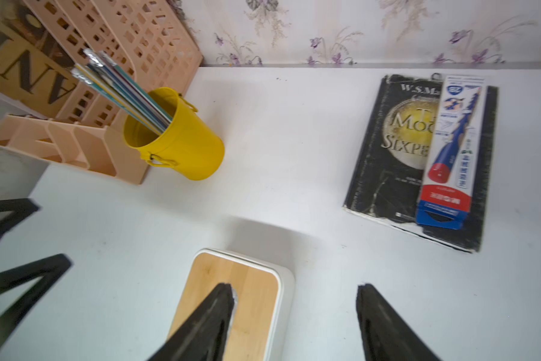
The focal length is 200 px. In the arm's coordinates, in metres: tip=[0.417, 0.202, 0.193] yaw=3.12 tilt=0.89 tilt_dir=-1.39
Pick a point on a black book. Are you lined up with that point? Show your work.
Black book: at (400, 150)
Spot straight below the gripper: (325, 280)
Offset right in the image: about 0.114 m
Offset up in the image: about 0.156 m
Image right, in the arm's axes = (cos(yaw), sin(yaw)) = (cos(3.12), sin(3.12)) = (-1.000, 0.022)
Image up, in the arm's axes = (-sin(yaw), cos(yaw)) = (-0.022, -1.000)
Move = offset right * image right + offset up * image up = 0.114 * (-1.000, 0.022) + 0.156 * (-0.022, -1.000) = (-0.117, -0.153) m
Goal = tip + move = (0.417, 0.202) + (-0.117, -0.153) = (0.300, 0.049) m
Length of the move = sqrt((-0.117)^2 + (-0.153)^2) = 0.193 m
Lined up (within 0.02 m)? 0.193 >= 0.02, so no
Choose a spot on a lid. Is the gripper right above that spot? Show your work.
Lid: at (249, 281)
Spot straight below the gripper: (325, 280)
Offset right in the image: about -0.080 m
Offset up in the image: about -0.001 m
Image right, in the arm's axes = (cos(yaw), sin(yaw)) = (cos(3.12), sin(3.12)) = (-1.000, 0.022)
Image up, in the arm's axes = (-sin(yaw), cos(yaw)) = (-0.022, -1.000)
Move = offset right * image right + offset up * image up = -0.080 * (-1.000, 0.022) + (-0.001) * (-0.022, -1.000) = (0.080, -0.001) m
Goal = tip + move = (0.417, 0.202) + (0.080, -0.001) = (0.497, 0.201) m
Length of the move = sqrt(0.080^2 + (-0.001)^2) = 0.080 m
Lined up (within 0.02 m)? 0.080 >= 0.02, so no
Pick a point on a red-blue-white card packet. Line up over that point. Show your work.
Red-blue-white card packet: at (453, 150)
Spot straight below the gripper: (325, 280)
Offset right in the image: about 0.167 m
Offset up in the image: about 0.140 m
Image right, in the arm's axes = (cos(yaw), sin(yaw)) = (cos(3.12), sin(3.12)) = (-1.000, 0.022)
Image up, in the arm's axes = (-sin(yaw), cos(yaw)) = (-0.022, -1.000)
Move = offset right * image right + offset up * image up = 0.167 * (-1.000, 0.022) + 0.140 * (-0.022, -1.000) = (-0.170, -0.136) m
Goal = tip + move = (0.417, 0.202) + (-0.170, -0.136) = (0.247, 0.066) m
Length of the move = sqrt((-0.170)^2 + (-0.136)^2) = 0.218 m
Already lined up (within 0.02 m)? 0.218 >= 0.02, so no
